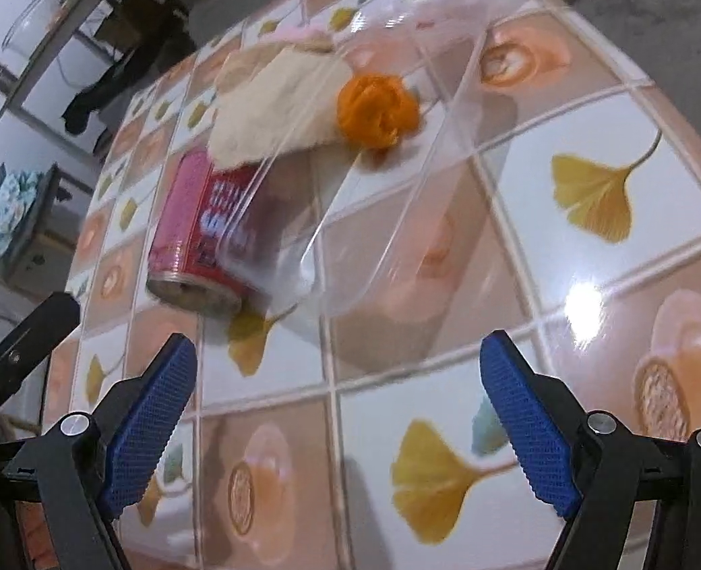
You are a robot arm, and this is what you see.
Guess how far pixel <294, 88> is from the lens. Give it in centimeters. 25.0 cm
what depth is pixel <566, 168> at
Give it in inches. 6.7 in
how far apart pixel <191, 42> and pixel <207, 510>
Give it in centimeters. 141.8 cm
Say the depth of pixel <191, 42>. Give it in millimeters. 1162 mm
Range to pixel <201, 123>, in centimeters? 40.1 cm
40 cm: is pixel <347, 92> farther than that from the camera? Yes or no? no
